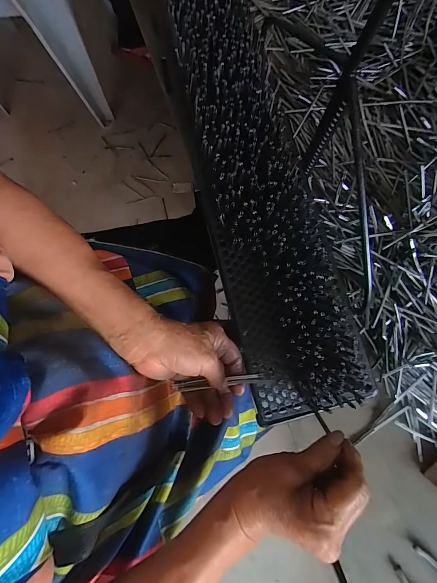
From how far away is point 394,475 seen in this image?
45.2cm

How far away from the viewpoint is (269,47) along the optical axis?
522 millimetres

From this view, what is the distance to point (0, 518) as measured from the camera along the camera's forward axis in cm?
18.1

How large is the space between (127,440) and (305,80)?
1.936 feet

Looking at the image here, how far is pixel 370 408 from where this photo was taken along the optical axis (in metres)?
0.460

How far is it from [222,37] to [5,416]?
18.49 inches

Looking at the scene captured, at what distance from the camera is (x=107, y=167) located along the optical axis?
102.3 centimetres

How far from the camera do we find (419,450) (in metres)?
0.453

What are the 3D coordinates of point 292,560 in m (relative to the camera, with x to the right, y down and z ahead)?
(0.195, 0.698, 0.886)

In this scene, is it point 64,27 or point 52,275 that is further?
point 64,27

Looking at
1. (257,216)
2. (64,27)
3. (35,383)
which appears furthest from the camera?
(64,27)

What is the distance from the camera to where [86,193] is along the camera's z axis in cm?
101.4

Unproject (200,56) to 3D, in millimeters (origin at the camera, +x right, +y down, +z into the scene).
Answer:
(-24, -307, 386)

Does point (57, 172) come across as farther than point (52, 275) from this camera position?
Yes

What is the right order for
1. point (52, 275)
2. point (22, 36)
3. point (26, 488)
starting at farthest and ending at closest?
point (22, 36)
point (52, 275)
point (26, 488)

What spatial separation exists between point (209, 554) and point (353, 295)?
0.346 meters

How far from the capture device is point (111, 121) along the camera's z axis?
100.8cm

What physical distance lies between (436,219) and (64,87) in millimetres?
1203

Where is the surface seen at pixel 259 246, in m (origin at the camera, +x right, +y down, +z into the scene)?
(0.047, -0.054, 0.361)

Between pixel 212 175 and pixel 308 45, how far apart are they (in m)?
0.360

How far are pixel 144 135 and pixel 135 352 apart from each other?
948 millimetres

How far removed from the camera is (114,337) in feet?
0.999

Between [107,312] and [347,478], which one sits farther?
[107,312]
